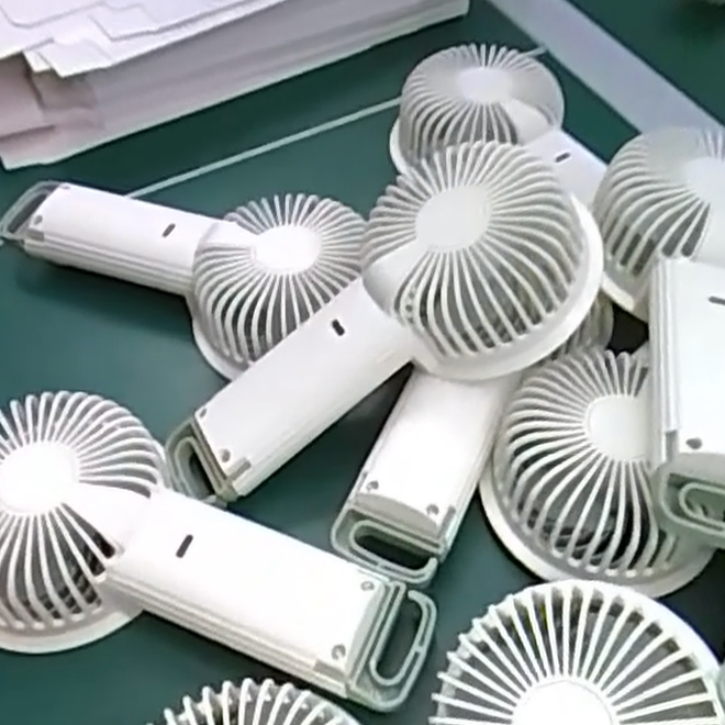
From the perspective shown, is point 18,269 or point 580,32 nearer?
point 18,269

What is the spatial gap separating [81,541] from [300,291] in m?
0.13

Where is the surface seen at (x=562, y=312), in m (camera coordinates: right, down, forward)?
(0.072, -0.018, 0.309)

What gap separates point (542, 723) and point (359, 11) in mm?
394

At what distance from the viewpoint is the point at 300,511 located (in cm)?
33.6

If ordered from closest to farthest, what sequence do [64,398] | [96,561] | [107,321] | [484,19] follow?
1. [96,561]
2. [64,398]
3. [107,321]
4. [484,19]

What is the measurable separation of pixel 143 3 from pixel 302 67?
94 mm

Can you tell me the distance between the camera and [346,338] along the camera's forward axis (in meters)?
0.32

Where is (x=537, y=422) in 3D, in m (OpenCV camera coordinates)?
(0.063, 0.022, 0.313)

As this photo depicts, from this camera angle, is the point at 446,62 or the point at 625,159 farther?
the point at 446,62

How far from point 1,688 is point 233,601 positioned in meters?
0.10

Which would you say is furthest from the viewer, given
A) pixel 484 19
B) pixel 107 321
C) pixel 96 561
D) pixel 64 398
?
pixel 484 19

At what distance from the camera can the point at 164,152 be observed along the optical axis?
0.46 meters

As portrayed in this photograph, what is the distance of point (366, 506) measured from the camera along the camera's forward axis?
1.013 feet

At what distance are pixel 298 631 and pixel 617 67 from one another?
0.43m

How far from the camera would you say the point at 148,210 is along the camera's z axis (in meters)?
0.40

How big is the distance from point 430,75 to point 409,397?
0.19 meters

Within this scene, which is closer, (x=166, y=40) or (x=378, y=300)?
(x=378, y=300)

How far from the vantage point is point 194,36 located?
44.8 centimetres

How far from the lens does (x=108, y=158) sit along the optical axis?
18.49 inches

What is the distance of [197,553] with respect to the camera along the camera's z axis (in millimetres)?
298

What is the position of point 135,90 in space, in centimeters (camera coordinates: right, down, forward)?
(-12.0, -14.4, 45.8)

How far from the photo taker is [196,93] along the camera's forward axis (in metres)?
0.48
